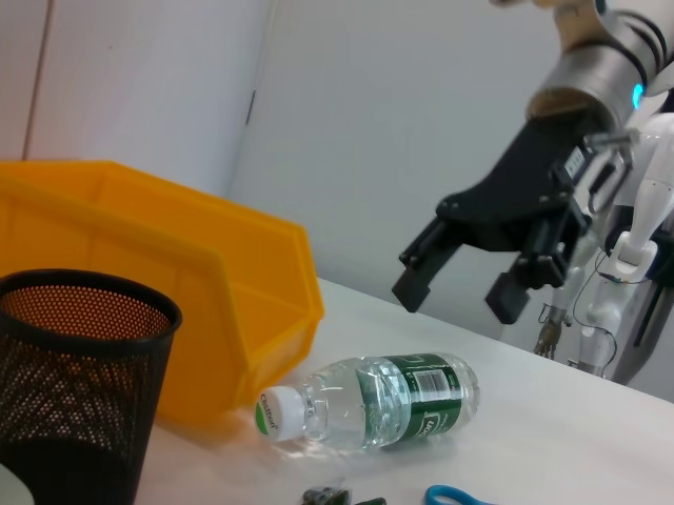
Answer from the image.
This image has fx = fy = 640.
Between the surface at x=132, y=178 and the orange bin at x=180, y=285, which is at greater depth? The surface at x=132, y=178 is further away.
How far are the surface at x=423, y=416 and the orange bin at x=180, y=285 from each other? Looks like 18.9 centimeters.
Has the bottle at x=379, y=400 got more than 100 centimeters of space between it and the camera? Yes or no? No.
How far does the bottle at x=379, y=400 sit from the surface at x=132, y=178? Roughly 27.7 centimeters in a straight line.
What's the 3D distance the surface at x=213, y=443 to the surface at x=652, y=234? ~164.6 centimeters
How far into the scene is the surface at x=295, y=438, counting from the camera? Close to 39.8 centimeters.
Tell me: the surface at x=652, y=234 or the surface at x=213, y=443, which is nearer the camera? The surface at x=213, y=443, I think.
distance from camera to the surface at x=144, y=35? The camera is 57.6 centimeters from the surface at x=144, y=35.
